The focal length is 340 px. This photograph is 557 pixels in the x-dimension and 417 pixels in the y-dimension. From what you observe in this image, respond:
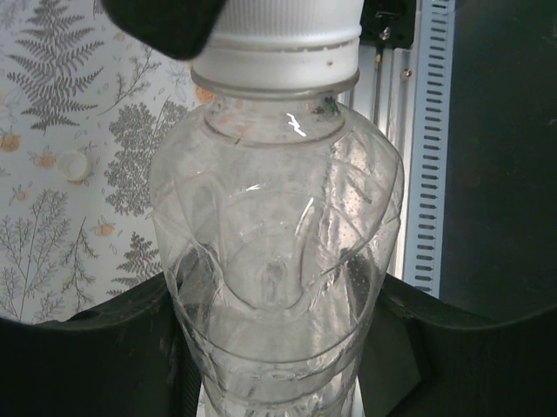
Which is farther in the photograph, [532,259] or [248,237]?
[532,259]

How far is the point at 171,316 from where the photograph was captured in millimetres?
89

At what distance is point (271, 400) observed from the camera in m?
0.080

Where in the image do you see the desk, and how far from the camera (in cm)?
(51, 253), 33.9 cm

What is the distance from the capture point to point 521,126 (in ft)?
1.268

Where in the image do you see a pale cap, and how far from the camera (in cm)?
(71,165), 35.0 cm

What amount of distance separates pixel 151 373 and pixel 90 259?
0.309m

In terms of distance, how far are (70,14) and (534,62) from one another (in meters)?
0.534

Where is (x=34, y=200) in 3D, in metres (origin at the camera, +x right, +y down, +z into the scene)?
(-0.246, -0.009, 0.345)

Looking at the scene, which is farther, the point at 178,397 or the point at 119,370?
the point at 178,397

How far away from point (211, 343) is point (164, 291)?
20mm

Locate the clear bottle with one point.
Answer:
(278, 253)

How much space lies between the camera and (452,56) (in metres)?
0.393

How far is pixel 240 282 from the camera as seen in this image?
0.073m

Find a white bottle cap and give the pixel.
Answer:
(278, 44)

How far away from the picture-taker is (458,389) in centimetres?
5.7

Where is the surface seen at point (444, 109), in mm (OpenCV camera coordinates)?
(192, -113, 383)

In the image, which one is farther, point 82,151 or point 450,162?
point 450,162

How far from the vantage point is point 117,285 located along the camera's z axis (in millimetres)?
339

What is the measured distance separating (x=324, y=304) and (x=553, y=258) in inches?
16.37

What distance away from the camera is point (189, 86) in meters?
0.368
